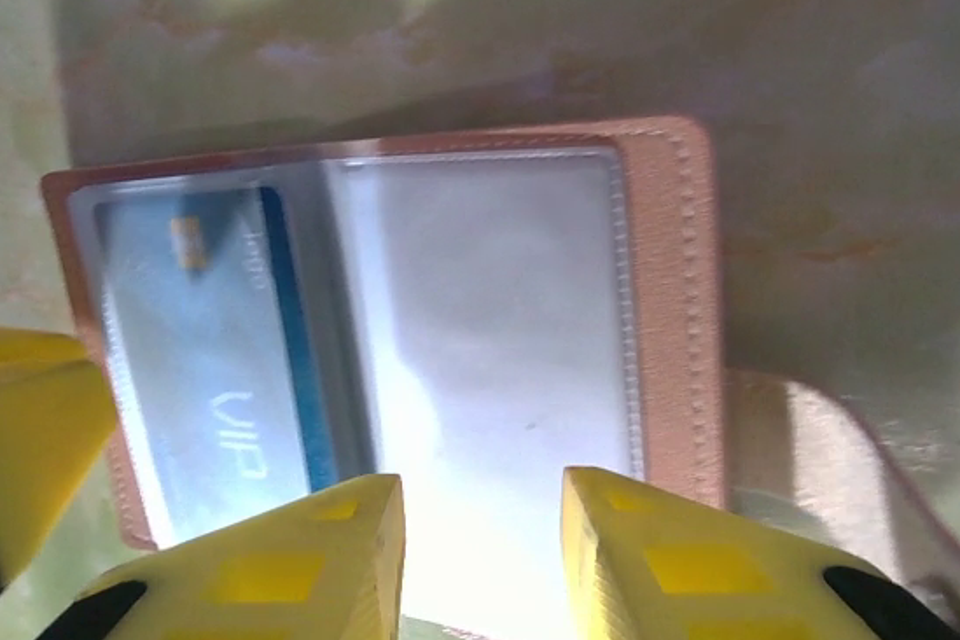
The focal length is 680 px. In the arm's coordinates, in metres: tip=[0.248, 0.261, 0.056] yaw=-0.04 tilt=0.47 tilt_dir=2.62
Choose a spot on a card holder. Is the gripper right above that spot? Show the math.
Card holder: at (471, 313)
Spot straight below the gripper: (549, 412)
Gap right in the image ≈ -0.015 m
Gap up in the image ≈ 0.015 m
Image right, in the arm's axes = (cos(yaw), sin(yaw)) = (cos(-0.04), sin(-0.04)) = (0.999, -0.040)
Image up, in the arm's axes = (-sin(yaw), cos(yaw)) = (0.040, 0.999)
Move = gap right * image right + gap up * image up = -0.015 * (0.999, -0.040) + 0.015 * (0.040, 0.999) = (-0.014, 0.016) m
Goal = tip + move = (0.248, 0.261) + (-0.014, 0.016) = (0.234, 0.277) m
Distance to move = sqrt((-0.014)^2 + 0.016^2) = 0.021 m
Lined up (within 0.02 m)? 0.021 >= 0.02, so no
